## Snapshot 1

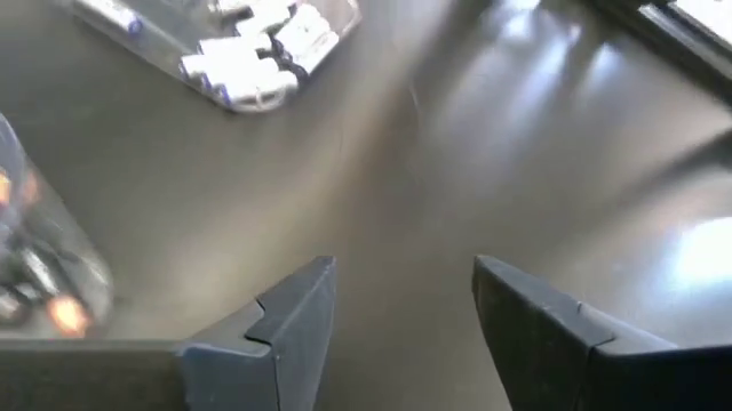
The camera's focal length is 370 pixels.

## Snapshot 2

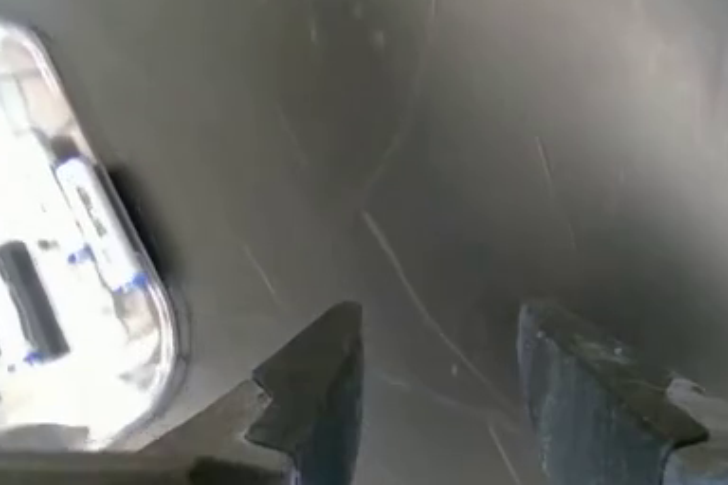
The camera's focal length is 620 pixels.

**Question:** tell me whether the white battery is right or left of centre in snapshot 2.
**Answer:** left

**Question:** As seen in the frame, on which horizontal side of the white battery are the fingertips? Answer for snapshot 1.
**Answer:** right

